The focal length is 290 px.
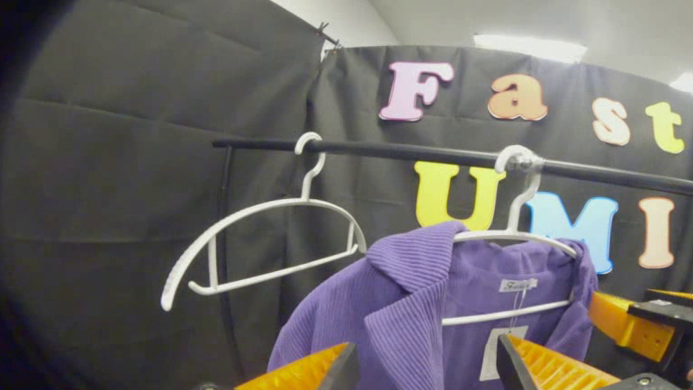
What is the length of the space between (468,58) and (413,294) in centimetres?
130.8

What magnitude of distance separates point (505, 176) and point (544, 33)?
9.092ft

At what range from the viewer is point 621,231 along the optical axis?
2.186 feet

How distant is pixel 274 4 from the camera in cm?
109.1

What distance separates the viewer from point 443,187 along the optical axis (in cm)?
104.1

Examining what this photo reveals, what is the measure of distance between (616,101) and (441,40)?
2.862 meters

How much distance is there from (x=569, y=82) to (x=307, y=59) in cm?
126.8

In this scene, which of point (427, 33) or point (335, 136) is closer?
point (335, 136)

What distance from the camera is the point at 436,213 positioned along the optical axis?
3.408ft

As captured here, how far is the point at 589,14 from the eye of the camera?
148.2 cm

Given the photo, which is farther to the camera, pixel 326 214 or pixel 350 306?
pixel 326 214

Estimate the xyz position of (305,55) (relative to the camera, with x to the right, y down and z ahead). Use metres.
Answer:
(-0.251, -0.797, 1.311)

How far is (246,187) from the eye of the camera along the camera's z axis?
1092 mm

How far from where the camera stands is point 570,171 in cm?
23.4

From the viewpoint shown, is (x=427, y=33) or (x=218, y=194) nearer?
(x=218, y=194)

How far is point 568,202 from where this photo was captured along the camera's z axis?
32.37 inches

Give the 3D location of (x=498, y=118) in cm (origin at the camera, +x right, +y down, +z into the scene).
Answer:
(60.0, -36.2, 100.9)

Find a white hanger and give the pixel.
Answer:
(511,232)
